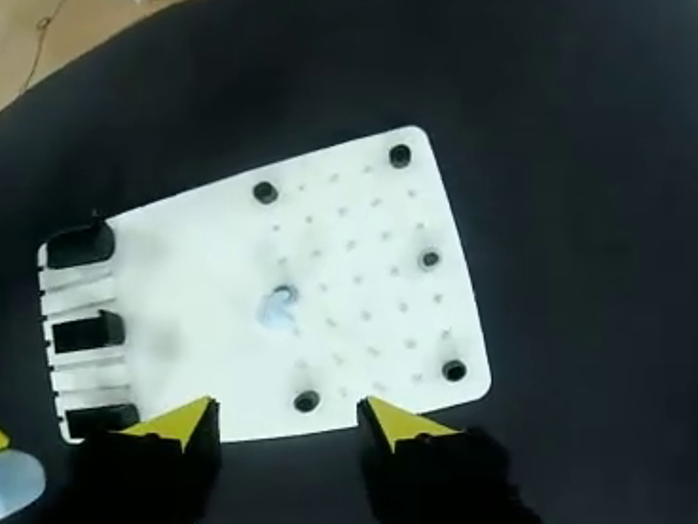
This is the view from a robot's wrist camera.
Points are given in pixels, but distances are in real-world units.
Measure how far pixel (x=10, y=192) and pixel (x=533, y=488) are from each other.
Pixel (x=10, y=192) and pixel (x=533, y=488) are 475 mm apart.

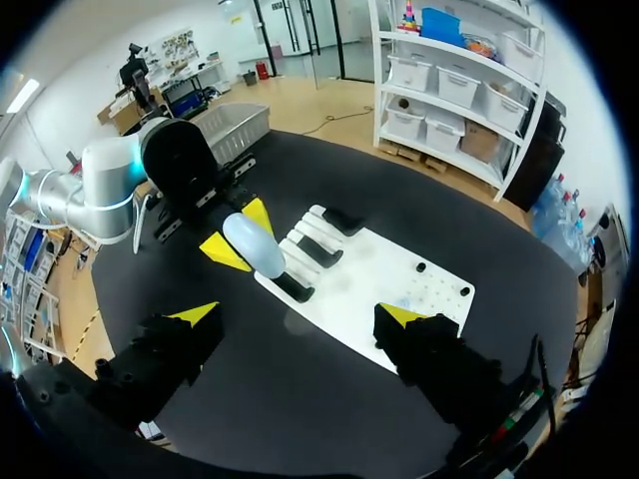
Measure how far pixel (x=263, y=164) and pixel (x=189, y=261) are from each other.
Pixel (x=263, y=164) and pixel (x=189, y=261) are 262 mm apart.

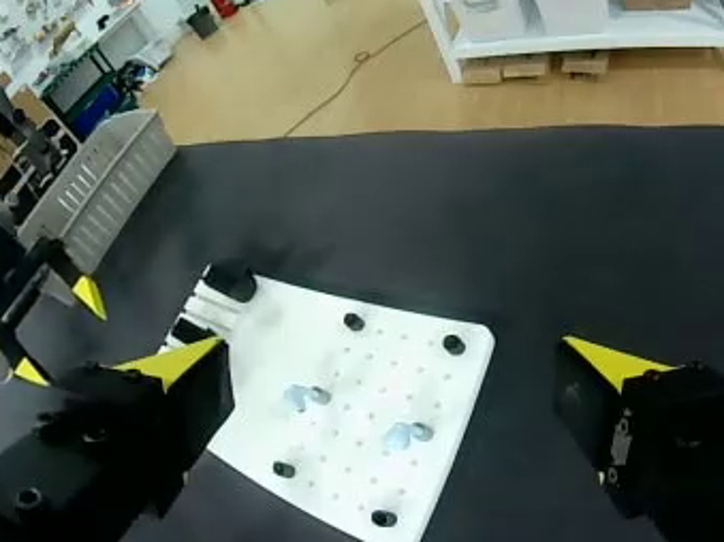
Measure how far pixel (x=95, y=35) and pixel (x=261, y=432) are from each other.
Pixel (x=95, y=35) and pixel (x=261, y=432) are 4396 mm apart.

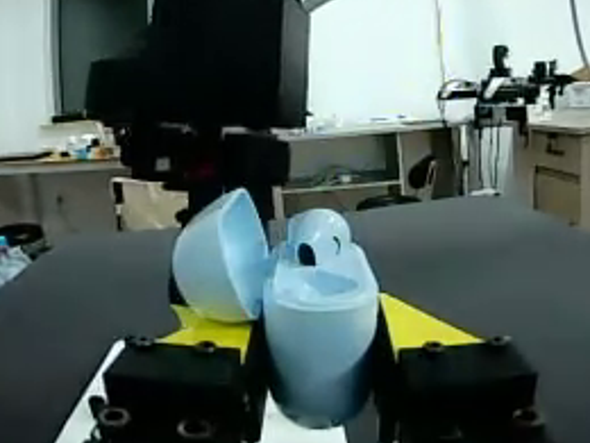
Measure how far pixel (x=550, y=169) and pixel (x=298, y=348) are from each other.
Pixel (x=550, y=169) and pixel (x=298, y=348) are 2007 mm apart.

